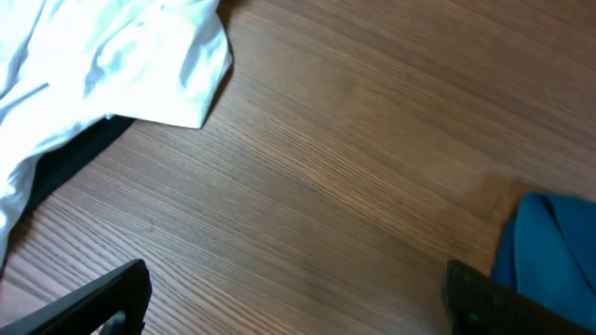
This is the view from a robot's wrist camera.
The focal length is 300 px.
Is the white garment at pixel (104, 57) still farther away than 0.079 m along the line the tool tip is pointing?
Yes.
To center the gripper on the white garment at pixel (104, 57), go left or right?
Pretty sure it's left.
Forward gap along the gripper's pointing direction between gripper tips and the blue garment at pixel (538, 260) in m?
0.111 m.
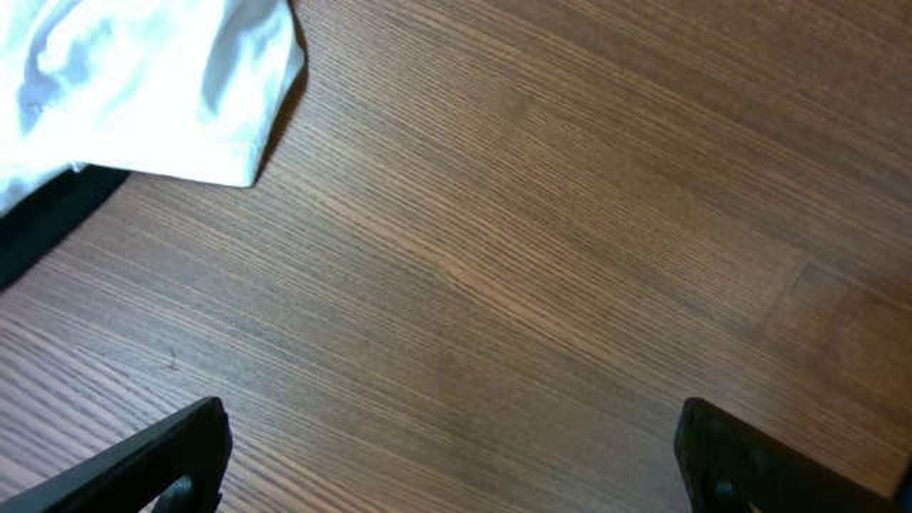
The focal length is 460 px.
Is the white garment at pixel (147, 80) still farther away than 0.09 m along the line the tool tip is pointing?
Yes.
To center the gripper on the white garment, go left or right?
Pretty sure it's left.
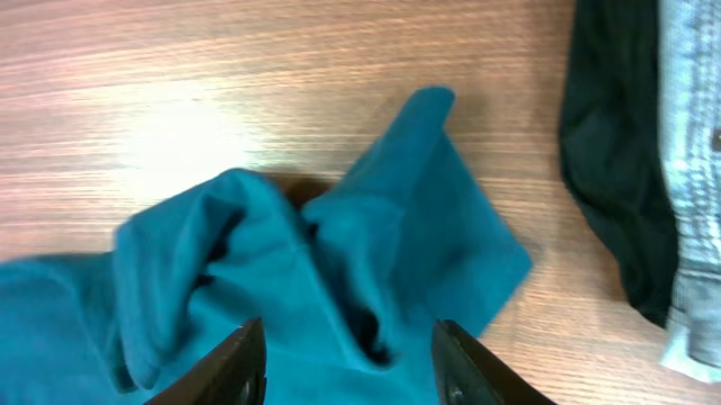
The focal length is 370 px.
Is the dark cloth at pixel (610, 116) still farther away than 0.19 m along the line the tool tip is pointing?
No.
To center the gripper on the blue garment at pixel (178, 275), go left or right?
Pretty sure it's left.
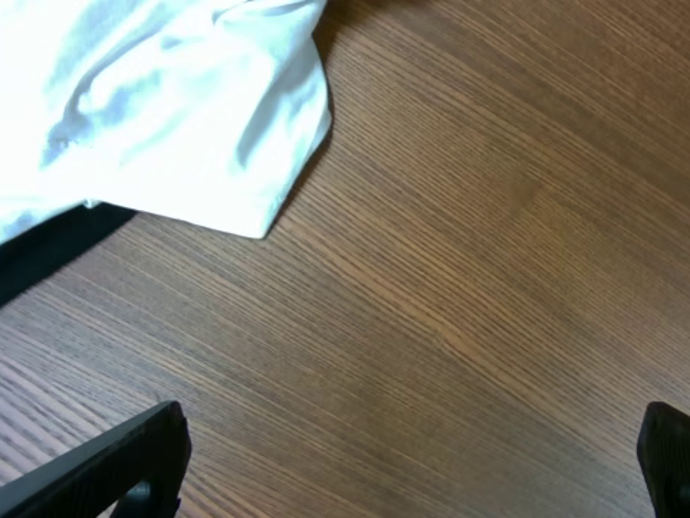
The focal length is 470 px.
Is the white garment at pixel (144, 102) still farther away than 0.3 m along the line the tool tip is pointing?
No.
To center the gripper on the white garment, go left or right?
Pretty sure it's left.
